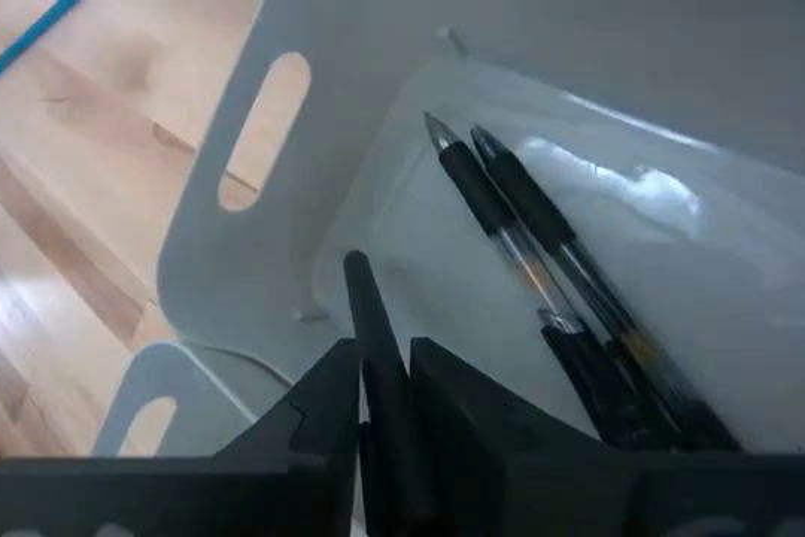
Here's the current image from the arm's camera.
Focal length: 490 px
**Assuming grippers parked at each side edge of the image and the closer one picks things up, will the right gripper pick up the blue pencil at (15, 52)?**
No.

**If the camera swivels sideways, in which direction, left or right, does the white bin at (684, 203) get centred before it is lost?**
Right.

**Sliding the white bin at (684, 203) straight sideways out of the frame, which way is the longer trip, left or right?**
Left.

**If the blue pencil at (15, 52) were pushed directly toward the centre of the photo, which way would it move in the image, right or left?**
Right.

